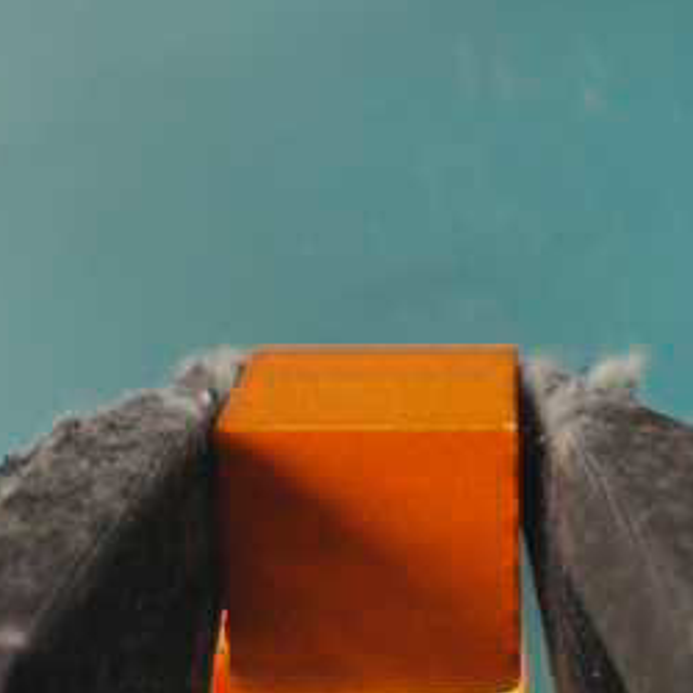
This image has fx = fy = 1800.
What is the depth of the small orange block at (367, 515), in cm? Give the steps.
True size ~ 3.0 cm
Opposite edges: (366, 346), (369, 690)
Apparent size = sqrt((369 - 366)**2 + (690 - 346)**2) = 344 px
Distance from the camera = focal length * true size / apparent size = 1800 * 3.0 / 344 = 15.7 cm
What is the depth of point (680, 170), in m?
0.34
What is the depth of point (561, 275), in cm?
33.4
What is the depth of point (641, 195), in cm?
34.0
